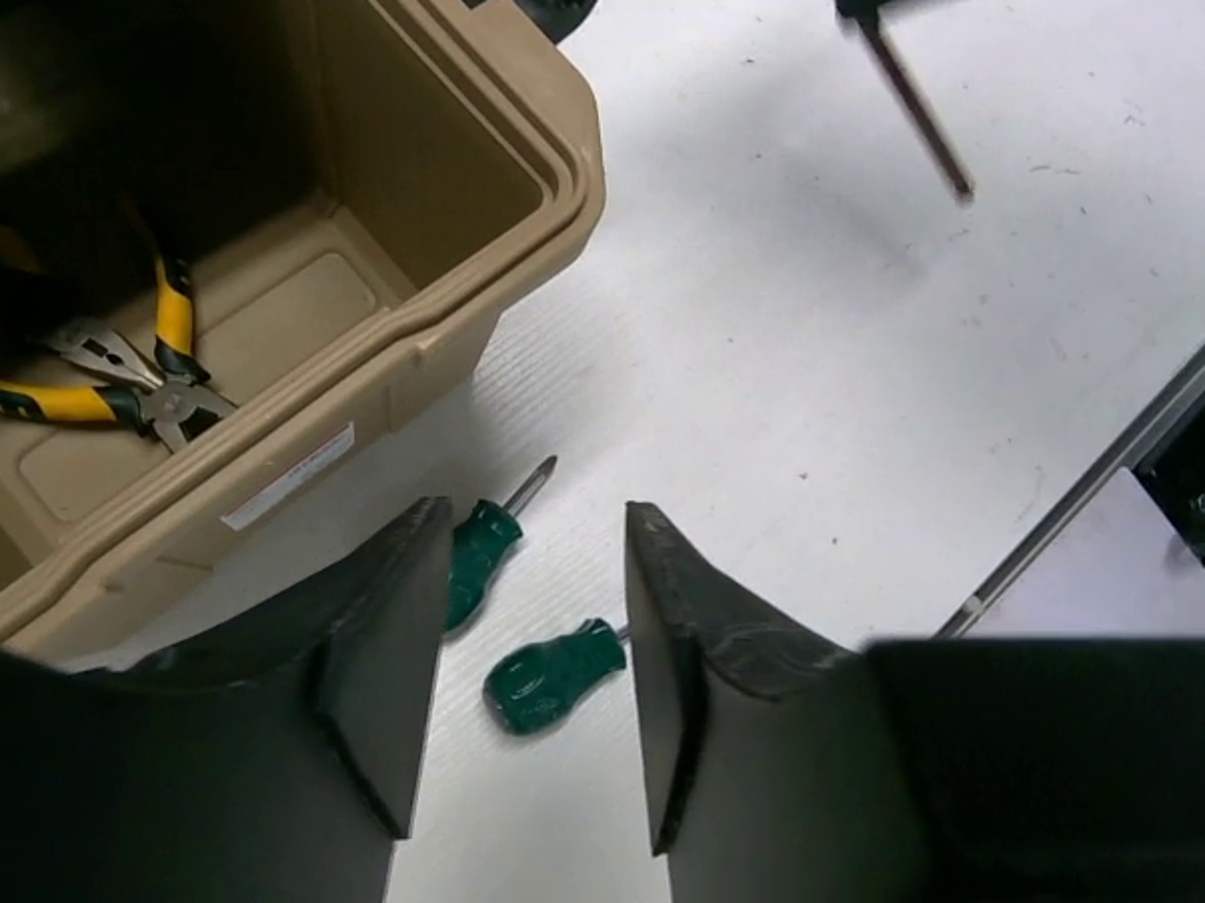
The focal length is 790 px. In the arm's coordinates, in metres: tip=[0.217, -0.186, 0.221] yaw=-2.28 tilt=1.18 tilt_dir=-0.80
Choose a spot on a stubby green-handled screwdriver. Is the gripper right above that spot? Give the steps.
Stubby green-handled screwdriver: pixel (487, 533)
Spot straight below the gripper: (452, 599)
Error right in the image ≈ 0.012 m
Error up in the image ≈ 0.026 m
Image right, in the arm's axes = (cos(yaw), sin(yaw)) = (cos(-2.28), sin(-2.28)) = (-0.651, -0.759)
Image up, in the arm's axes = (-sin(yaw), cos(yaw)) = (0.759, -0.651)
Move = error right × image right + error up × image up = 0.012 × (-0.651, -0.759) + 0.026 × (0.759, -0.651) = (0.012, -0.026) m
Target = tip + move = (0.217, -0.186) + (0.012, -0.026) = (0.229, -0.212) m
Distance to move = √(0.012² + (-0.026)²) = 0.029 m
Lined up (within 0.02 m)? 0.029 ≥ 0.02, so no
